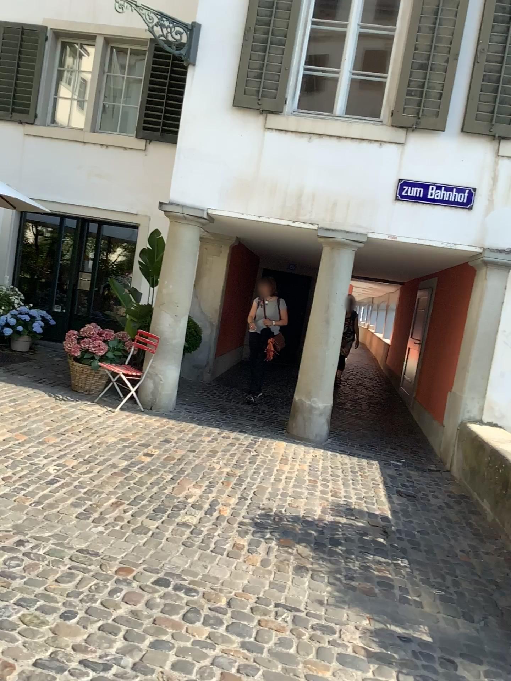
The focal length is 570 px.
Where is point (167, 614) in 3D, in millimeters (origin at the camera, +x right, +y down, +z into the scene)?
(-392, 1216, 2496)

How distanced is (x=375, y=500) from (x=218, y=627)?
7.80 ft

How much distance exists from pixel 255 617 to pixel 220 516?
3.74ft

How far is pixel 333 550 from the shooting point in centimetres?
351

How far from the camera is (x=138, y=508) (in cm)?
357

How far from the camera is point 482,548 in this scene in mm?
4012

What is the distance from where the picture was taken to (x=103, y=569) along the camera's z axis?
2764mm

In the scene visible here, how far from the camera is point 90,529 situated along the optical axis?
10.4 feet

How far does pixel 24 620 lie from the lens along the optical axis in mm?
2283

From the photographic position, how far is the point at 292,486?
454cm

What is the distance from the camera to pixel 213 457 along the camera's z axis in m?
4.93

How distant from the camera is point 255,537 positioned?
350 centimetres

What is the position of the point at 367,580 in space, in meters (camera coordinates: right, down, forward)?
(0.63, 1.37, 3.21)

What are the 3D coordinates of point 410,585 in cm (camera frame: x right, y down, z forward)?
(88, 142, 325)

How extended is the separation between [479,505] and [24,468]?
3.66 m
